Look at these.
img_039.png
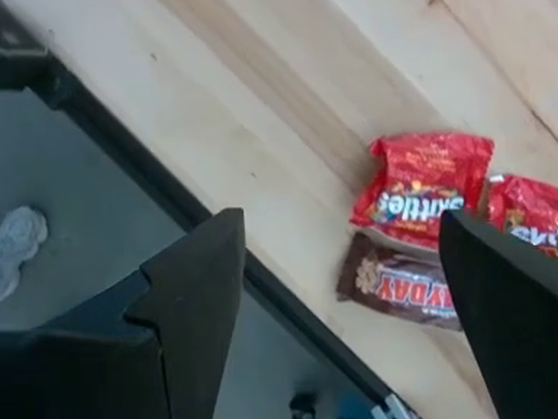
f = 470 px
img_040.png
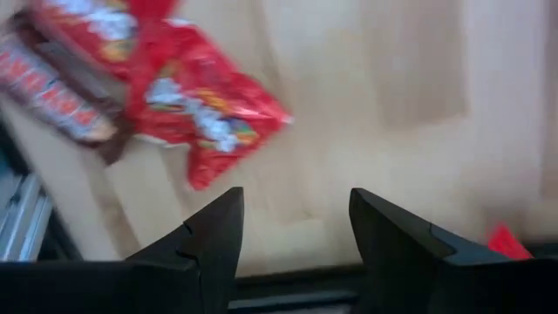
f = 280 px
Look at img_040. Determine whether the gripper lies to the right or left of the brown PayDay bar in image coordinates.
right
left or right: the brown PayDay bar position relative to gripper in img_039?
right
